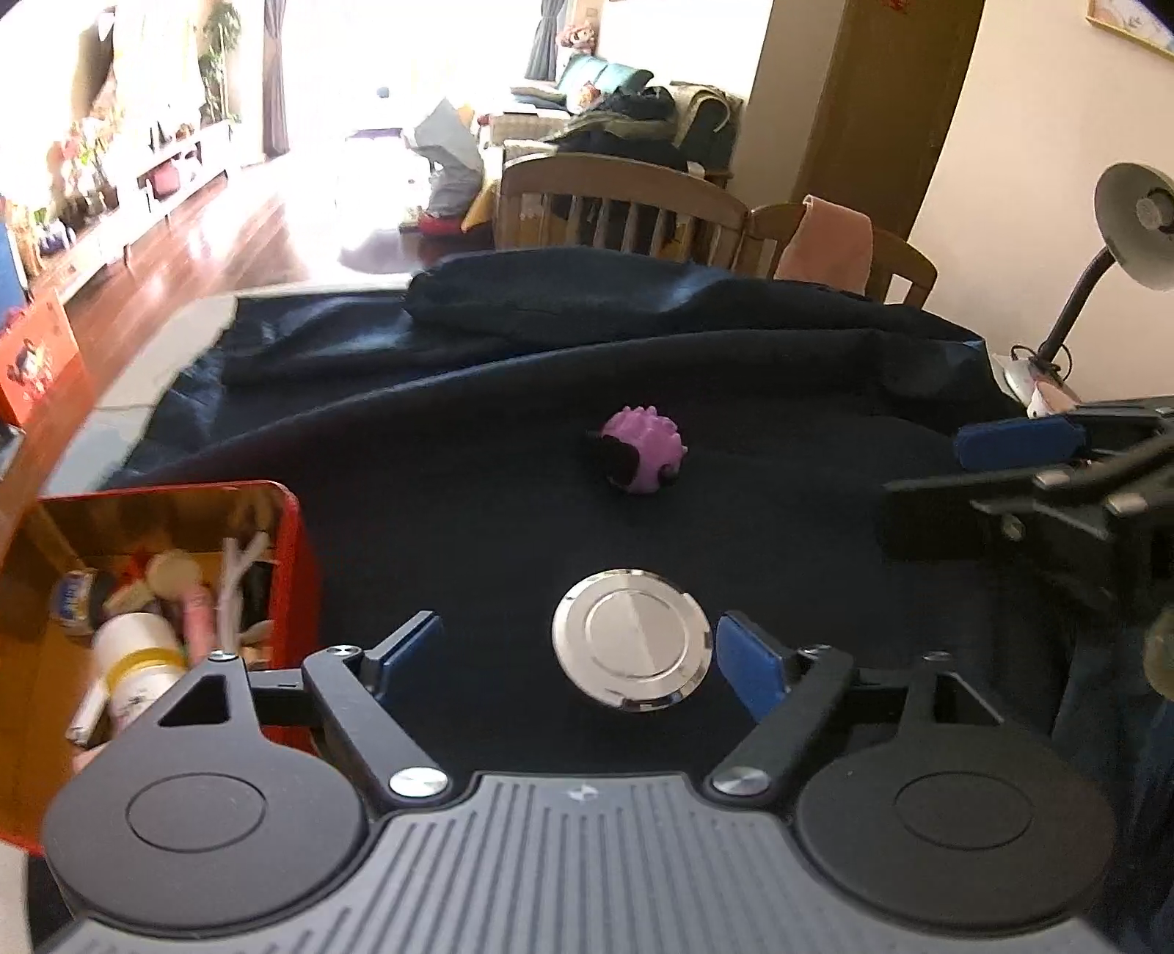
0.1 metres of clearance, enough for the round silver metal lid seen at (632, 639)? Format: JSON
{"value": true}
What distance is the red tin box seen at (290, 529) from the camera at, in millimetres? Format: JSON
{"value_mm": 220}
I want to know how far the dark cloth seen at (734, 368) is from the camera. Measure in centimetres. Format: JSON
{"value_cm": 38.7}
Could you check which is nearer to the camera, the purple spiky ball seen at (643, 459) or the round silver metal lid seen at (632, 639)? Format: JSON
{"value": "round silver metal lid"}
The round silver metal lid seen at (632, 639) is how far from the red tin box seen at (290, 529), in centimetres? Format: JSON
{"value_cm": 16.4}
